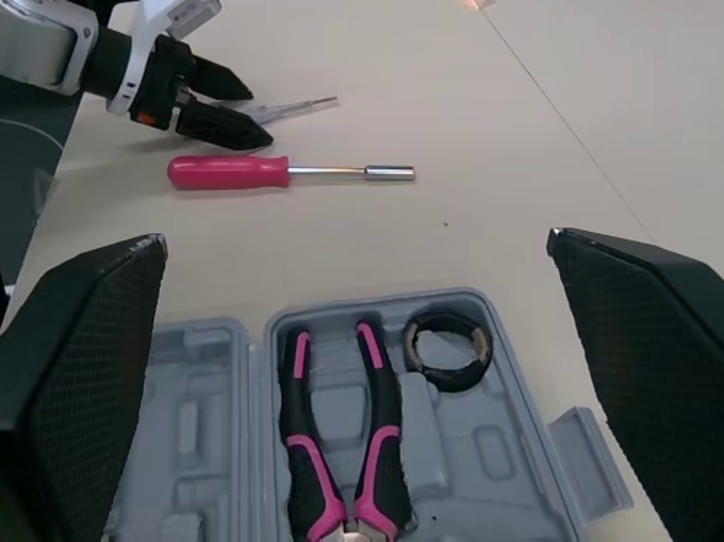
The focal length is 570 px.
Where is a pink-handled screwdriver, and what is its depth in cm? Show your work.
Location: (189, 171)
Opposite edges: (169, 173), (414, 173)
Apparent size = 414 - 169 = 245 px
Real size: about 17.8 cm
Depth = focal length * real size / apparent size = 570 * 17.8 / 245 = 41.4 cm
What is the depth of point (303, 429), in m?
0.256
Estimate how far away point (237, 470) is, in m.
0.244
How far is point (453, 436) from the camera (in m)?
0.260
